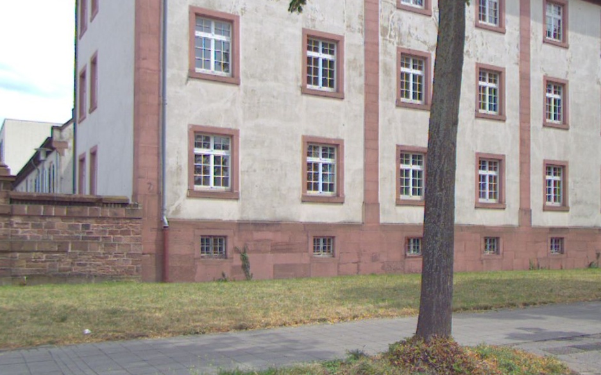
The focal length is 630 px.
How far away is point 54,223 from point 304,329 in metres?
9.89

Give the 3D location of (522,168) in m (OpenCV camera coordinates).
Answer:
(8.91, -0.75, 25.17)

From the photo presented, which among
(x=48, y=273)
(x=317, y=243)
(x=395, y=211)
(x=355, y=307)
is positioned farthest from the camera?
(x=395, y=211)

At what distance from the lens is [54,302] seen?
35.2ft

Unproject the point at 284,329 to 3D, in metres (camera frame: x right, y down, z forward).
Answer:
(-0.22, 1.94, 8.88)

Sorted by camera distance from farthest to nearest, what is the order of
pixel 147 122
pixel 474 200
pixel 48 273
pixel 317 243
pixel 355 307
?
pixel 474 200
pixel 317 243
pixel 147 122
pixel 48 273
pixel 355 307

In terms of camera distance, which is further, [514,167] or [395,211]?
[514,167]

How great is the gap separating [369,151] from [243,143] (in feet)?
15.2

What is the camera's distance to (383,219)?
2157cm

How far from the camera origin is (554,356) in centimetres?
731

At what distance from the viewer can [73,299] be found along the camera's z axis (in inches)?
431

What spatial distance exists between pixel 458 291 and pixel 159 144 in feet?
30.4

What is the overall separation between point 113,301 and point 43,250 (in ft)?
20.6

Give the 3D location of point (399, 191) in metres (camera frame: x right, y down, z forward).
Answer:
(3.53, 0.15, 22.30)

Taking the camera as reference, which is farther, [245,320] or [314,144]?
[314,144]

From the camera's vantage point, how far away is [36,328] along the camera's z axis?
866 centimetres

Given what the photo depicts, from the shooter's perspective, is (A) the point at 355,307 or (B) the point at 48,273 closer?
(A) the point at 355,307

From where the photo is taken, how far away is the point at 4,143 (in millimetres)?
69223

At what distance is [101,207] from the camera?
16826 mm

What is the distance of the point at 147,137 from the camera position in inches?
700

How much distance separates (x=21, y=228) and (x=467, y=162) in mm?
15534

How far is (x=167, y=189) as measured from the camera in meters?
18.0

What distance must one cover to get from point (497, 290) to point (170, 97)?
1035cm
